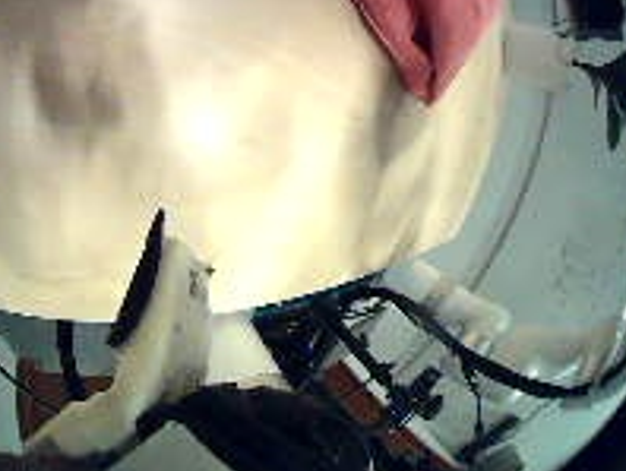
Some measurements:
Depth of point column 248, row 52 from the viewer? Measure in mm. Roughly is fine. ~114 mm
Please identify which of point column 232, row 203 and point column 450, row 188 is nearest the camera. Point column 232, row 203
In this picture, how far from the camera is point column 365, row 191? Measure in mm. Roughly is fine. ~284 mm
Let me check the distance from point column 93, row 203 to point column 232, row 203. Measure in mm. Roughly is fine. ~101 mm
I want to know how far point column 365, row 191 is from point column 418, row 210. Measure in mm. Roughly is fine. ~201 mm
